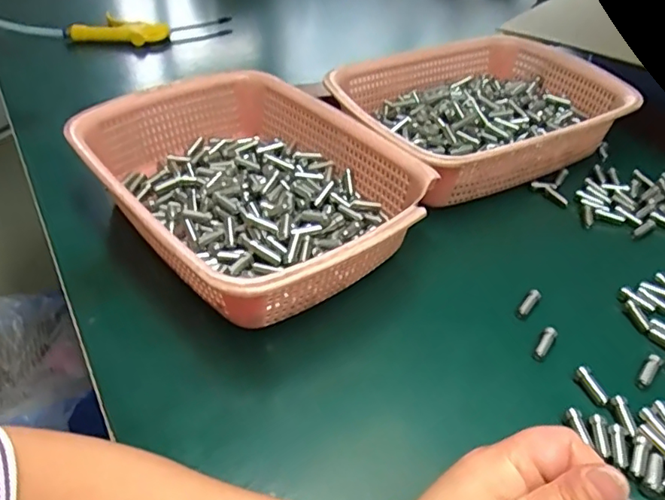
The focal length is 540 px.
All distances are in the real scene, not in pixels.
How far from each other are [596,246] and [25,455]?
1.526 feet

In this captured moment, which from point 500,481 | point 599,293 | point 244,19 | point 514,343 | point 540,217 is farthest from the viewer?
point 244,19

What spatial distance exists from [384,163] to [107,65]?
0.575 metres

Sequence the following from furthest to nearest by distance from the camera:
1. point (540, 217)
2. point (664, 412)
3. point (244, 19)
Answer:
1. point (244, 19)
2. point (540, 217)
3. point (664, 412)

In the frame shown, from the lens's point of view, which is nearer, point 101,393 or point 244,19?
point 101,393

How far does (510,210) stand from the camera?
20.72 inches

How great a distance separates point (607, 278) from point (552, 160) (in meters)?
0.144

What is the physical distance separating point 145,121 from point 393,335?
12.63 inches

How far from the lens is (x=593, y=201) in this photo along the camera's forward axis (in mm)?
529

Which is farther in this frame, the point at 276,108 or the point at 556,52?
the point at 556,52

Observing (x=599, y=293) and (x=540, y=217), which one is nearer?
(x=599, y=293)

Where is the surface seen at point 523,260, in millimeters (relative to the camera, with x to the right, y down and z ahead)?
(164, 9, 466)

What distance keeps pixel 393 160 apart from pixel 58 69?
27.49 inches

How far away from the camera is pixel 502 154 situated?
48.9cm

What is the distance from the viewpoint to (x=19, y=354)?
1.032 metres

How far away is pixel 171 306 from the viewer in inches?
16.44

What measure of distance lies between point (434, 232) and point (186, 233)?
0.214 m

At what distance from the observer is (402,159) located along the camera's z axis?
1.526 feet

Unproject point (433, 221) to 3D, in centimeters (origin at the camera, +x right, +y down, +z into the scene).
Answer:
(9.3, -2.7, 49.5)

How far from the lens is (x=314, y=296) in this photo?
0.400 m

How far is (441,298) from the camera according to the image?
0.423 meters

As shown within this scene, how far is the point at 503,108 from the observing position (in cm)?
57.7

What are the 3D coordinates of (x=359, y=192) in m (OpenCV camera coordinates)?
(0.025, -0.054, 0.509)
